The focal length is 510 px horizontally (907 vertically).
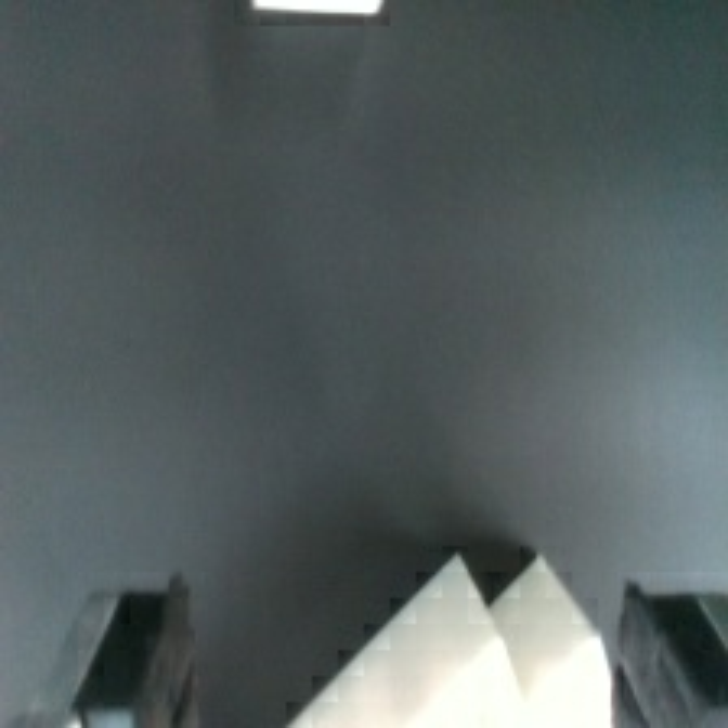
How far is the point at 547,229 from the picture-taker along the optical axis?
0.141 metres

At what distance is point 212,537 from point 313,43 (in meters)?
0.077

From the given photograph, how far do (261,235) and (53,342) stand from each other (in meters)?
0.053

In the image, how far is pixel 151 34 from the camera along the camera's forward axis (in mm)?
124

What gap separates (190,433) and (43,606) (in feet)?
0.145

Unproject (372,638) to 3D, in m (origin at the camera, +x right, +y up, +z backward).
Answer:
(0.001, -0.044, -0.144)

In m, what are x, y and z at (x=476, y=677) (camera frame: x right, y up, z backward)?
(0.024, -0.041, -0.116)

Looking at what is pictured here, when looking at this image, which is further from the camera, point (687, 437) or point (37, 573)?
point (687, 437)

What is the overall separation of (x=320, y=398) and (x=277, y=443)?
0.013 meters

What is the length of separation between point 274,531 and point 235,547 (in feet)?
0.034

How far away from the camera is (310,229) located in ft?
0.436

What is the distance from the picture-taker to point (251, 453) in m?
0.136

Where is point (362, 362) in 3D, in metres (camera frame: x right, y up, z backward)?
(-0.002, -0.001, -0.138)

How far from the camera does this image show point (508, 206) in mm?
139

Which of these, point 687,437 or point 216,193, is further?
point 687,437

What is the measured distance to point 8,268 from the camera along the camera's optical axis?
0.124m

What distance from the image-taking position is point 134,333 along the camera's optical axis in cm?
12.9

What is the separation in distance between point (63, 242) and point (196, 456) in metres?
0.043

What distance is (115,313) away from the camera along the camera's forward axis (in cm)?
12.8

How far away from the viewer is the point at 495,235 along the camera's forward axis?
0.458ft

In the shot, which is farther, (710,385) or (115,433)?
(710,385)
